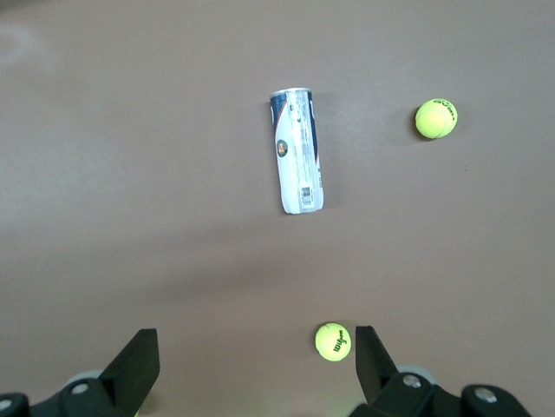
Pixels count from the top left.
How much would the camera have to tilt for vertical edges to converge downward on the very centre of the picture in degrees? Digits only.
8
